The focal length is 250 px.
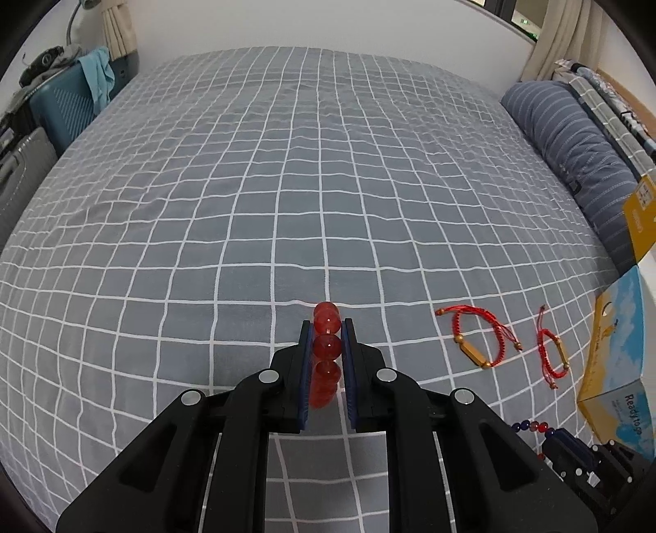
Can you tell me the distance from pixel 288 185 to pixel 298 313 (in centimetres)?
17.0

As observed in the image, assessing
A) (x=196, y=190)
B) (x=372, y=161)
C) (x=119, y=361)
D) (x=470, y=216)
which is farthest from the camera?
(x=372, y=161)

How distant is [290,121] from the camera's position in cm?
40.6

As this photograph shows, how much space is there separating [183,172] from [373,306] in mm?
313

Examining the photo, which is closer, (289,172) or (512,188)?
(289,172)

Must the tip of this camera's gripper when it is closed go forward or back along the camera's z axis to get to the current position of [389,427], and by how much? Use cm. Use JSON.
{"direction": "back", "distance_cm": 6.9}

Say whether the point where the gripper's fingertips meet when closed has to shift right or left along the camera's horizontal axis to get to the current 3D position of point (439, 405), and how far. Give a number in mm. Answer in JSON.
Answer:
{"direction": "right", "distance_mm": 35}

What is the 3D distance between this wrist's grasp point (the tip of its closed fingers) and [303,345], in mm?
38

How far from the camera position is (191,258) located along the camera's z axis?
0.731 feet

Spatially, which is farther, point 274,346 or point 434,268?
point 434,268

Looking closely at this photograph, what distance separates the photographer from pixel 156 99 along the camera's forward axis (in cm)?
46.9

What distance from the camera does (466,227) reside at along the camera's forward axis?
29.5 cm

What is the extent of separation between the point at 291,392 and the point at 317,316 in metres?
0.054

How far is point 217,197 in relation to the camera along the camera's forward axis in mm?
277

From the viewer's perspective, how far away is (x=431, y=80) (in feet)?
2.010

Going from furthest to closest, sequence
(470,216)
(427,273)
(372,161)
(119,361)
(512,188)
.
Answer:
(512,188)
(372,161)
(470,216)
(427,273)
(119,361)

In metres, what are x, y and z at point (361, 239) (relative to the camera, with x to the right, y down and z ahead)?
(0.036, -0.031, 0.258)

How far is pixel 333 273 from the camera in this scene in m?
0.230

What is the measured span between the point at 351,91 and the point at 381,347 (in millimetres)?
621

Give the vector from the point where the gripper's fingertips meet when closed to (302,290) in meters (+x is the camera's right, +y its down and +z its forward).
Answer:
(-0.020, -0.017, 0.086)

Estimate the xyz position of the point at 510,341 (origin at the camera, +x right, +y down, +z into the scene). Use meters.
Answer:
(0.190, 0.074, 0.202)

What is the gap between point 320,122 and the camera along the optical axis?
413 mm

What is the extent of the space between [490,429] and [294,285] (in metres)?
0.188

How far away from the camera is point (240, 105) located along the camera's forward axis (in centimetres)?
43.7

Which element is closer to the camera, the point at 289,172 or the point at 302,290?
the point at 302,290

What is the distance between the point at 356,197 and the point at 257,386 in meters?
0.267

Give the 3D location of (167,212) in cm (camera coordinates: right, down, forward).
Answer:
(-19.3, -7.0, 25.7)
